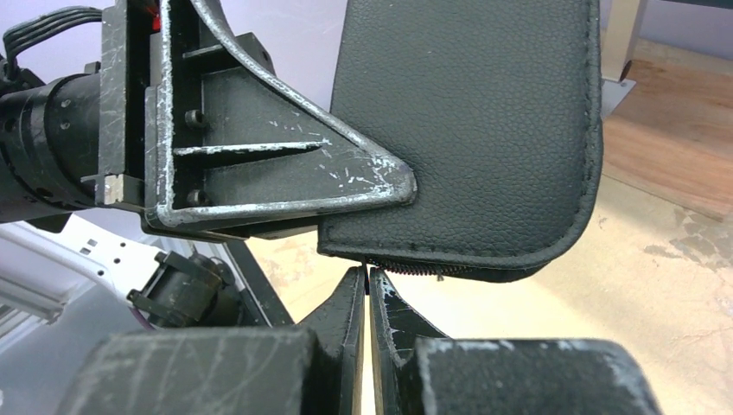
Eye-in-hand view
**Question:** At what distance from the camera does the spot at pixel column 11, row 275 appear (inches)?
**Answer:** Estimated at 23.0 inches.

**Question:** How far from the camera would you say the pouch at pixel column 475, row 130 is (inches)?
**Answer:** It's 4.9 inches away.

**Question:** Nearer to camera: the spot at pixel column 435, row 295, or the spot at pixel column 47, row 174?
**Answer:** Should be the spot at pixel column 47, row 174.

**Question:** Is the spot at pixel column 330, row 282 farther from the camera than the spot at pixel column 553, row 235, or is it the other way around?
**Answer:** The farther one is the spot at pixel column 330, row 282.

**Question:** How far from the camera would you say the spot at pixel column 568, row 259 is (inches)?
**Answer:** Roughly 17.2 inches from the viewpoint.

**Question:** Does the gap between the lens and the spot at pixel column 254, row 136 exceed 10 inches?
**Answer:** no

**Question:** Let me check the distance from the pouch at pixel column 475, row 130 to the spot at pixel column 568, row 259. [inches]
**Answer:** Around 14.8 inches.

